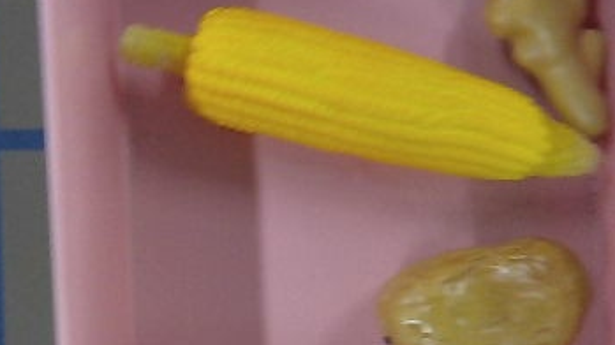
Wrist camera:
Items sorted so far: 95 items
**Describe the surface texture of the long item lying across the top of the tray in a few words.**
Bumpy rows running lengthwise

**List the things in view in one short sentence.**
A pink tray holds an ear of corn, a knobbly tan object and a shiny brownish lump.

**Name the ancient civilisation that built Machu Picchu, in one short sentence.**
Machu Picchu was built by the Inca.

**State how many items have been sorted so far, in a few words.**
95 items

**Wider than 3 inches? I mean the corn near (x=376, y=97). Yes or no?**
no

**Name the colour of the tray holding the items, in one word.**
Pink

